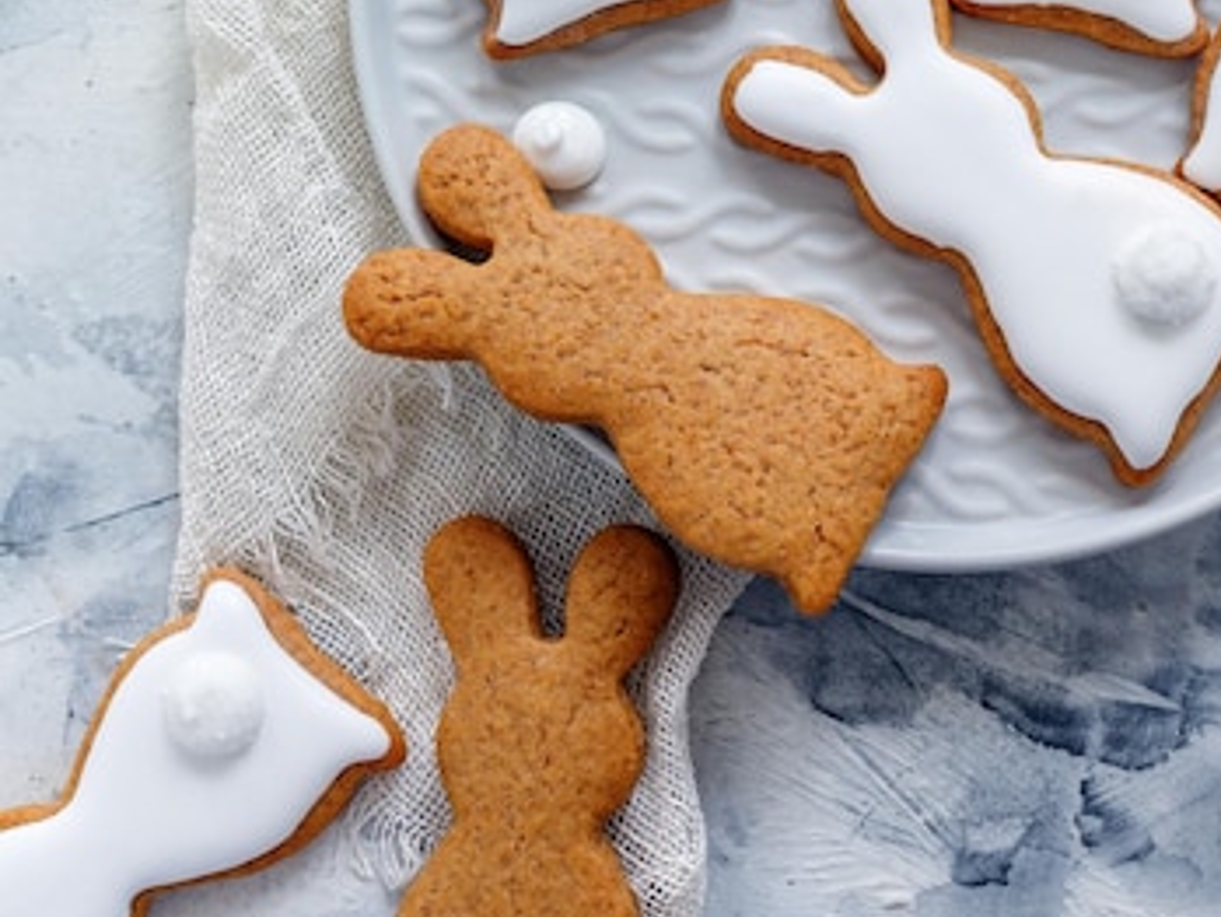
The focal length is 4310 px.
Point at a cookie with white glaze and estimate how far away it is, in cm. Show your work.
Position in the image: (1019, 215)
Opposite edges: (781, 47), (1215, 390)
Span in the image = √((1215 − 781)² + (390 − 47)²) = 553 px
Physical span ≈ 9.9 cm
Depth = focal length × physical span / span in the image = 4310 × 9.9 / 553 = 77.2 cm
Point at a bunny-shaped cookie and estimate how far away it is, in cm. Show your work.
Position in the image: (659, 369)
Opposite edges: (421, 201), (883, 502)
Span in the image = √((883 − 421)² + (502 − 201)²) = 551 px
Physical span ≈ 9.8 cm
Depth = focal length × physical span / span in the image = 4310 × 9.8 / 551 = 76.7 cm
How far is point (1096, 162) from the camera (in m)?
0.776
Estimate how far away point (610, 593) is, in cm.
78.0
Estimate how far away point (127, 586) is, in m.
0.817
